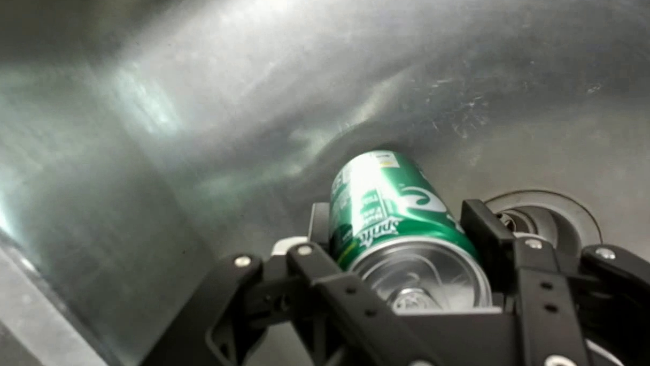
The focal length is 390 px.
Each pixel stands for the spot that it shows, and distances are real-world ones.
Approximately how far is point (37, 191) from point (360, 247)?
12.1 cm

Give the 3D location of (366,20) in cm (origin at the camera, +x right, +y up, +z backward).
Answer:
(2.3, 9.1, -21.7)

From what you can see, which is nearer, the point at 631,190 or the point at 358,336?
the point at 358,336

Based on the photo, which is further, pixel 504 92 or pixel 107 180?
pixel 504 92

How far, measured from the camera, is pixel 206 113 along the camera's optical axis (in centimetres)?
23.2

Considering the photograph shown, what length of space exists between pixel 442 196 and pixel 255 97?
13.6 cm

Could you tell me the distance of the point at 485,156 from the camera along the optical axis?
0.816 feet

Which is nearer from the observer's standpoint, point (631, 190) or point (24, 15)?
point (24, 15)

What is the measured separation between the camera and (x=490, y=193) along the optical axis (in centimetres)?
26.0

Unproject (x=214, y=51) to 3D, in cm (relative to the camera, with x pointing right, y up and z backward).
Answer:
(-6.3, 7.5, -22.1)

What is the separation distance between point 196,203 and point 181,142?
0.039m

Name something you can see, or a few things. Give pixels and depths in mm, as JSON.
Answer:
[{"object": "can", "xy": [396, 201], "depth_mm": 152}]

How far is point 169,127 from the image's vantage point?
0.229 m

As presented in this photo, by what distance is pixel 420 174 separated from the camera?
7.45 inches

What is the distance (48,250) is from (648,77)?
1.032 ft

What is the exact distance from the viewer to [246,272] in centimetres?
11.2

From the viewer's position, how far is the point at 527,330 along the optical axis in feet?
0.257

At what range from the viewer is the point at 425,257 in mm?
133
